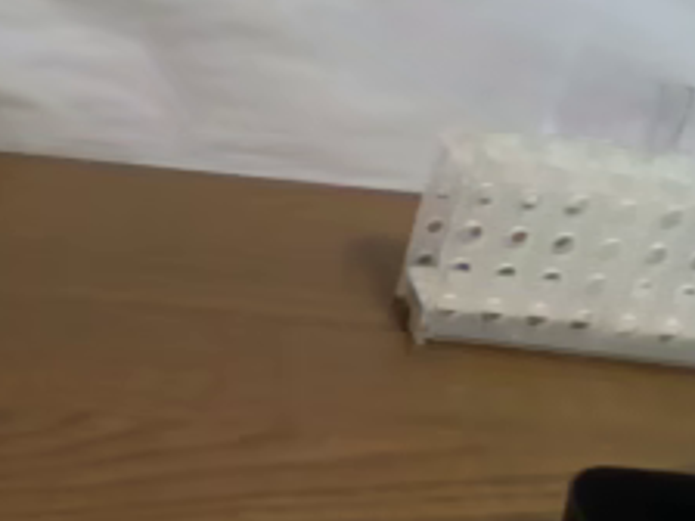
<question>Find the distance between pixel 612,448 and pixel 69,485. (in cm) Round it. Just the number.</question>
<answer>24</answer>
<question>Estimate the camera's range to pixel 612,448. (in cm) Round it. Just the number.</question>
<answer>47</answer>
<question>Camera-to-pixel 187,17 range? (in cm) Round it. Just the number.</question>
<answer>59</answer>
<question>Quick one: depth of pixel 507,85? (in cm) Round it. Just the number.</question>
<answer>65</answer>
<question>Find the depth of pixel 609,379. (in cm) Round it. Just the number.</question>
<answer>52</answer>
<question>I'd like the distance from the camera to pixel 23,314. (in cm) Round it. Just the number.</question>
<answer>45</answer>
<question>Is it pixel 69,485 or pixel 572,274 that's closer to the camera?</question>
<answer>pixel 69,485</answer>
